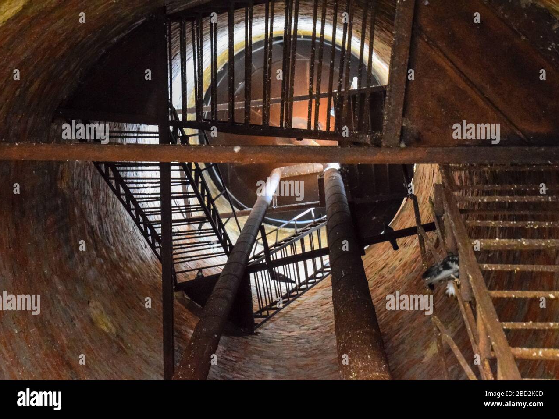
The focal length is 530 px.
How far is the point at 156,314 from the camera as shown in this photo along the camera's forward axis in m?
8.60

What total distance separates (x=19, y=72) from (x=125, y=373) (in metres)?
3.82

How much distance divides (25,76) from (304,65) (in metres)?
12.7

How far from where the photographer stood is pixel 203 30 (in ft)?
31.9

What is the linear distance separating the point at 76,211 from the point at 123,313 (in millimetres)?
1602

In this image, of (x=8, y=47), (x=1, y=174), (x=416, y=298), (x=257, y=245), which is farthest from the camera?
(x=257, y=245)

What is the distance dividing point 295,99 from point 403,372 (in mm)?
5683

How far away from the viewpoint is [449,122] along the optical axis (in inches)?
195

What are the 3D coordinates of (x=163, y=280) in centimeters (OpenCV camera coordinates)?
(-147, 90, 680)

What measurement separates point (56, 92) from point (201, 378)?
3.63 meters

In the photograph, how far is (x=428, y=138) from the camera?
4.94 metres

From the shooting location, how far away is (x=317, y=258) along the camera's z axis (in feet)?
57.5

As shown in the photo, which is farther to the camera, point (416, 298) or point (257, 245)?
point (257, 245)

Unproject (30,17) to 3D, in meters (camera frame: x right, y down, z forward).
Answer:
(-2.05, -1.58, 4.40)

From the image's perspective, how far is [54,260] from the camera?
6.45 metres

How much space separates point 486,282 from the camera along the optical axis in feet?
19.9

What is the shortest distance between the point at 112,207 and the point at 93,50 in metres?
3.44

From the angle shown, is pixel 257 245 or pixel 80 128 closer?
pixel 80 128

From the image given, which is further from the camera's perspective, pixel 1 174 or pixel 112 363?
pixel 112 363

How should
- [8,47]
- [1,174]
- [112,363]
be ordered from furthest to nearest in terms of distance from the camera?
[112,363] → [1,174] → [8,47]

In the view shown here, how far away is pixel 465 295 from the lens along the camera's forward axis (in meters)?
3.71

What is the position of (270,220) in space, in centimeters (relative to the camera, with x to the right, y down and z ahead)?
(-30, 37, 1759)

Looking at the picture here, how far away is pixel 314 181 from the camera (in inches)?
638
